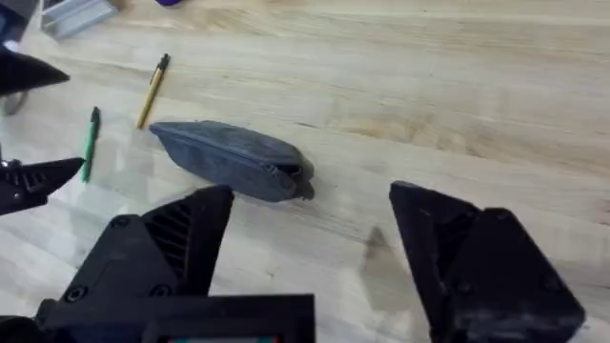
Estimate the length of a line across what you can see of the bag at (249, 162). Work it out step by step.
Real size ≈ 22.8 cm
Edge pixels: (150, 129), (308, 182)
Size in pixels = √((308 − 150)² + (182 − 129)²) = 167 px
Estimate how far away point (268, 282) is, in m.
0.46
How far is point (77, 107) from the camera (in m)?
0.69
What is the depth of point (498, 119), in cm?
41.1
